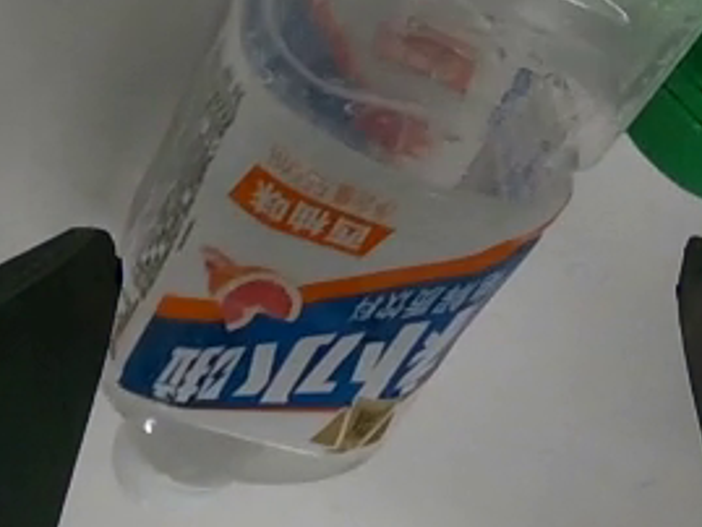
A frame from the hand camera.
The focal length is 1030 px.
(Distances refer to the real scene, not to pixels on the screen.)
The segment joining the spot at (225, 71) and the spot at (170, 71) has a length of 6cm.
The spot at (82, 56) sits 21cm from the camera.
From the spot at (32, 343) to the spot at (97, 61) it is 10cm.
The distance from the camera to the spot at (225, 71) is 16cm.
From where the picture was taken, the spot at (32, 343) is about 13cm away.
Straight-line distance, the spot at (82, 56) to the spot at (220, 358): 7cm.
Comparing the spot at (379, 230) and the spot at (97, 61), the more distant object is the spot at (97, 61).
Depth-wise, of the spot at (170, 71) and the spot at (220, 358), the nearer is the spot at (220, 358).
